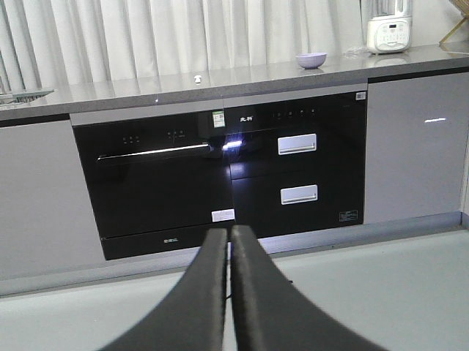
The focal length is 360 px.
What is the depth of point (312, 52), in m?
2.04
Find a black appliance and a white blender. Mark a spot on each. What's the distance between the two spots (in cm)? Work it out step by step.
Black appliance: at (275, 167), depth ≈ 155.0 cm
White blender: at (390, 23), depth ≈ 174.6 cm
Difference across the image ≈ 89.1 cm
Depth difference = 174.6 - 155.0 = 19.6 cm
Distance = √(difference across the image² + depth difference²) = √(89.1² + 19.6²) = 91.2 cm
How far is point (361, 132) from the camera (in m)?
1.54
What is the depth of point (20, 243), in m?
1.52
